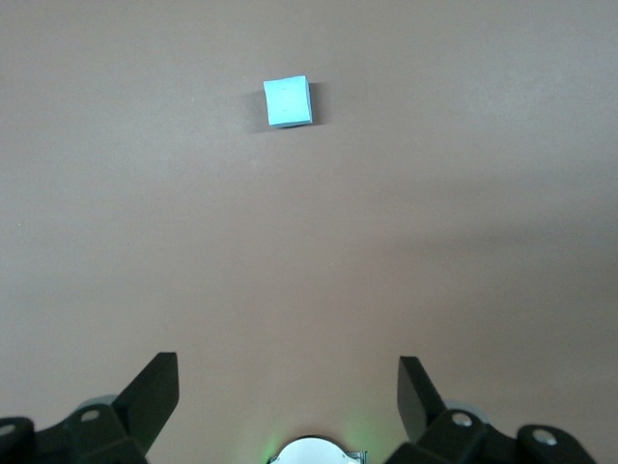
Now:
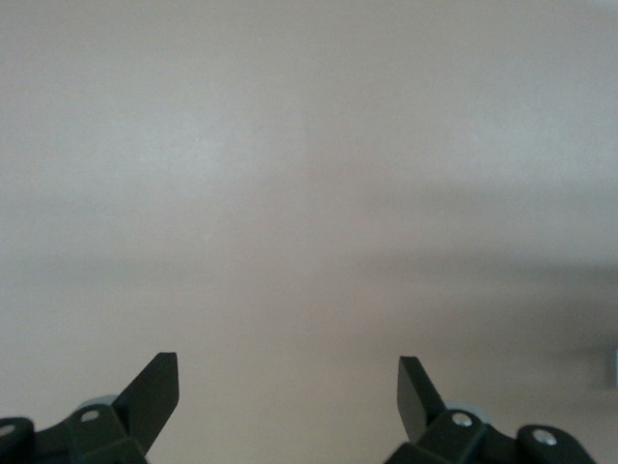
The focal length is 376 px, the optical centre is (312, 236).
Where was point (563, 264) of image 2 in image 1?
[569, 153]
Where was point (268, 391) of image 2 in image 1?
[319, 294]
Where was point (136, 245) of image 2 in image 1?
[194, 176]
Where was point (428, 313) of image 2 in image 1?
[453, 210]
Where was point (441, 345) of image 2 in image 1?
[467, 238]
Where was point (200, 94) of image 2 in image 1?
[237, 35]
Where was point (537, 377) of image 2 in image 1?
[554, 258]
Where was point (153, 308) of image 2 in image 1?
[213, 231]
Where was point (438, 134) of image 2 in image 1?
[449, 47]
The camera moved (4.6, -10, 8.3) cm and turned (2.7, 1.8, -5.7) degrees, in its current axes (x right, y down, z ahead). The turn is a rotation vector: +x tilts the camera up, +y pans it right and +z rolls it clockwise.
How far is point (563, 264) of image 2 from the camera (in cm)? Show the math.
In image 1: (569, 153)
Lens distortion: small
With the camera's turn undone = (569, 153) rotated by (-2.7, -1.8, 5.7) degrees = (556, 197)
Shift in y = 197 − 264 = -67 px
Pixels from centre = 197 − 236 = -39 px
Depth = (focal length × move down − pixels from centre × move ahead) / shift = (376 × (-10) − (-39) × 8.3) / (-67) = (-3760 − (-323.7)) / (-67) = -3436.3 / (-67) = 51.3 cm
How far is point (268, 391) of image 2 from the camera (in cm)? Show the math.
In image 1: (319, 294)
Lens distortion: small
With the camera's turn undone = (319, 294) rotated by (-2.7, -1.8, 5.7) degrees = (300, 312)
Shift in y = 312 − 391 = -79 px
Pixels from centre = 312 − 236 = 76 px
Depth = (focal length × move down − pixels from centre × move ahead) / shift = (376 × (-10) − 76 × 8.3) / (-79) = (-3760 − 630.8) / (-79) = -4390.8 / (-79) = 55.6 cm
